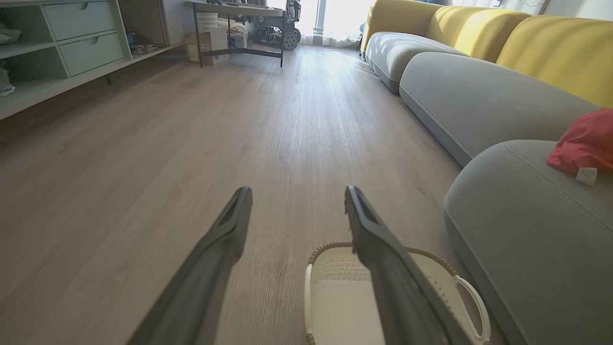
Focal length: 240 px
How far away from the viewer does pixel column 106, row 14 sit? 118.5cm.
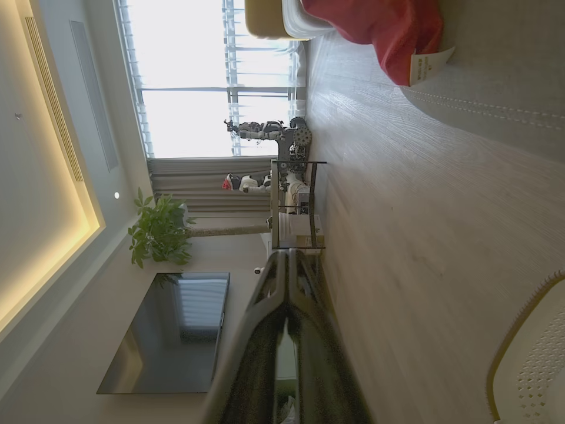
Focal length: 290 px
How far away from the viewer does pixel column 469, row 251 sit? 73.2cm.
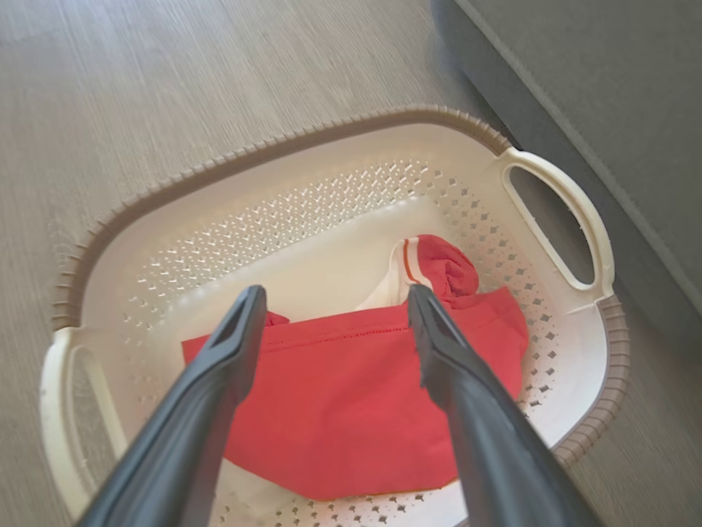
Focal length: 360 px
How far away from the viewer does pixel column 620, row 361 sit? 21.3cm.
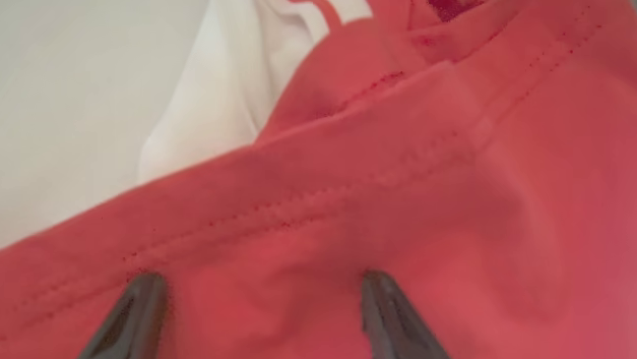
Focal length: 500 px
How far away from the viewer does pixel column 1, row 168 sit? 11.6cm.
